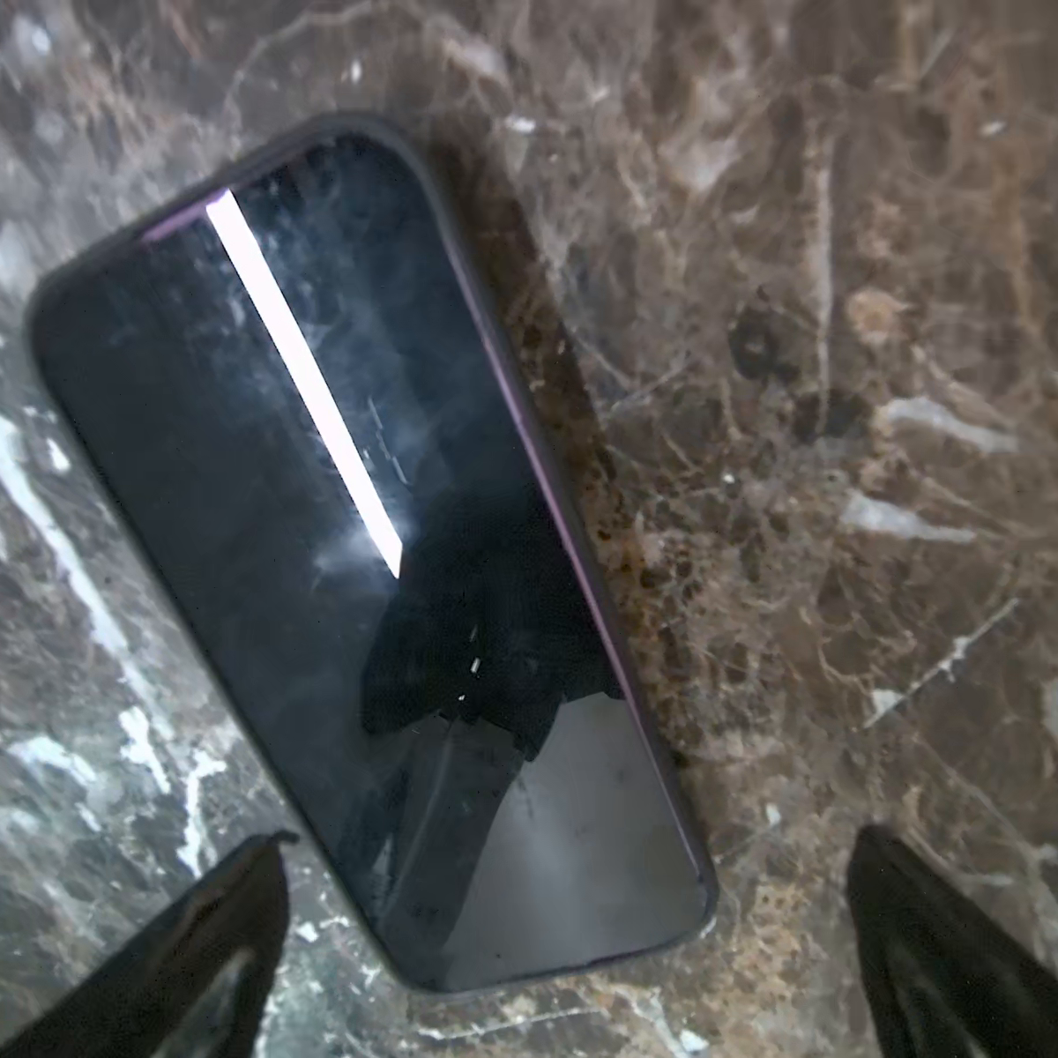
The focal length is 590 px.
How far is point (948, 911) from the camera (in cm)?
7.3
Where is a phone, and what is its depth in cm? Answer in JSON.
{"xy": [271, 350], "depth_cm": 9.1}
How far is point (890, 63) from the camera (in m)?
0.086
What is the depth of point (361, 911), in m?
0.122
